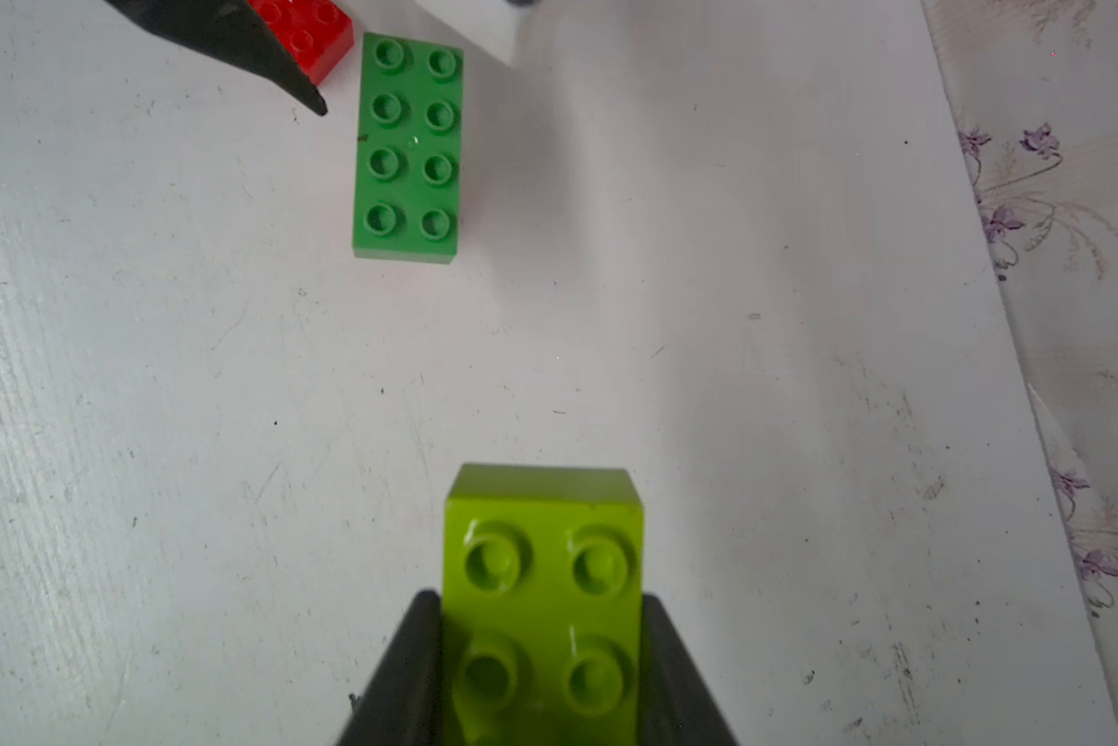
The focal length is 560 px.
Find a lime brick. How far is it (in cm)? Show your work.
Position in the image: (544, 530)
Opposite edges: (442, 637), (638, 642)
Span in the image = sqrt((638 - 442)^2 + (642 - 637)^2) = 196 px
Physical span: about 2.8 cm
Depth = focal length * physical span / span in the image = 560 * 2.8 / 196 = 8.0 cm
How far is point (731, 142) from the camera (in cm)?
32.5
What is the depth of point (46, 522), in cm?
22.2
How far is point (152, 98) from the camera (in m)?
0.245
